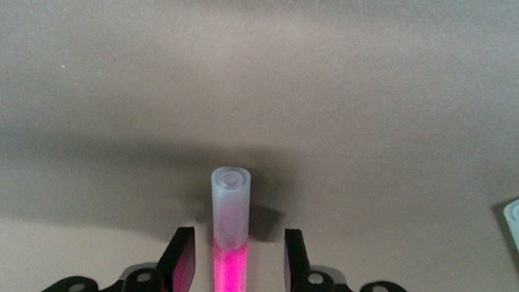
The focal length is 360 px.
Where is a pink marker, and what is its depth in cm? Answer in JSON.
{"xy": [229, 272], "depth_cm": 16.1}
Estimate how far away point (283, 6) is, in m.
0.110
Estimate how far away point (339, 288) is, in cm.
12.0
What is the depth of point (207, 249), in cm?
17.0
